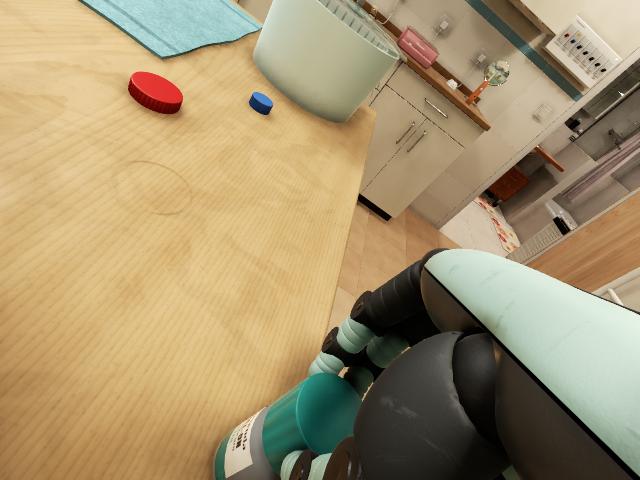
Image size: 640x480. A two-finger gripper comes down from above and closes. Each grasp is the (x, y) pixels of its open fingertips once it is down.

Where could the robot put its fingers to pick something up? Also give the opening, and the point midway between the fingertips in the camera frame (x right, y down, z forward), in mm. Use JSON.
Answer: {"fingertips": [[117, 79], [189, 111]], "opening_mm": 76, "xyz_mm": [-186, -163, 388]}

